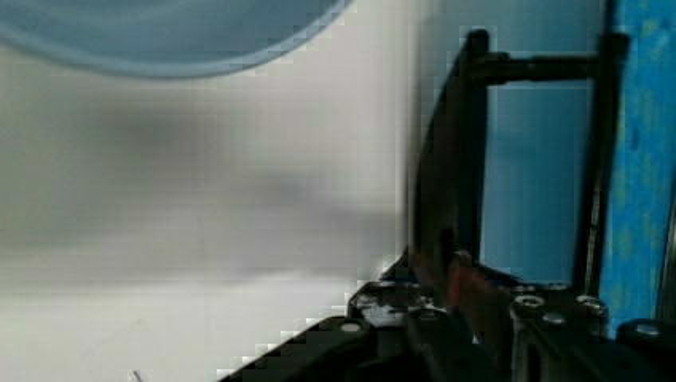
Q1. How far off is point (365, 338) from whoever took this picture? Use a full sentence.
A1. Point (365, 338) sits 109 mm from the camera.

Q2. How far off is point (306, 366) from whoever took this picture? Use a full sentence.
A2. Point (306, 366) sits 102 mm from the camera.

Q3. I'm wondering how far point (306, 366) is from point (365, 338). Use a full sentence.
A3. The real-world distance between point (365, 338) and point (306, 366) is approximately 15 mm.

